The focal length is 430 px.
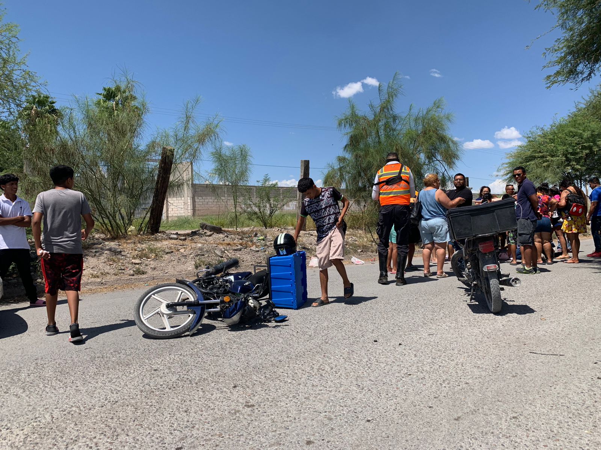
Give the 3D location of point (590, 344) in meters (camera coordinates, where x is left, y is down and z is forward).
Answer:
(-2.71, 1.12, 4.04)

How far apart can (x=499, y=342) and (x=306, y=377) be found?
1.99 meters

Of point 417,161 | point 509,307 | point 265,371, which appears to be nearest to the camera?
point 265,371

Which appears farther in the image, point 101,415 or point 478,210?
point 478,210

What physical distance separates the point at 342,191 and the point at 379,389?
1555cm

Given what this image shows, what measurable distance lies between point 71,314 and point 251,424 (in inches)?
112

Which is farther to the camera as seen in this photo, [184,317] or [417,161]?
[417,161]

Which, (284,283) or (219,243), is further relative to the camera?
(219,243)

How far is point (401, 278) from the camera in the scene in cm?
736

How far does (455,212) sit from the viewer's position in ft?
17.0

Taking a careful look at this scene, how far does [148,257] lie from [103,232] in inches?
110

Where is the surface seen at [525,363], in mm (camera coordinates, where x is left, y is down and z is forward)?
(-1879, 1161, 3605)

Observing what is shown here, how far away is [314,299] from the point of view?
259 inches

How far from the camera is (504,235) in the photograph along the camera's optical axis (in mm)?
10398

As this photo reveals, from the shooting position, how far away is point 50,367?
3.85m

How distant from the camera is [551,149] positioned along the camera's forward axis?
92.8 ft

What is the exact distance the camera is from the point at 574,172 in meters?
27.7

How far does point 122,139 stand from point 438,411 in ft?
37.1

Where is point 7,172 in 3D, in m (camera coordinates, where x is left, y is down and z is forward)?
(7.15, -1.28, 10.54)

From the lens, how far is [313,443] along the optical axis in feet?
8.29

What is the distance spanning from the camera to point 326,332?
4.70 meters

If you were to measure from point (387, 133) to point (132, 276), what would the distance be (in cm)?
1200

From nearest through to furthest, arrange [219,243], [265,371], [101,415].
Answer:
[101,415]
[265,371]
[219,243]
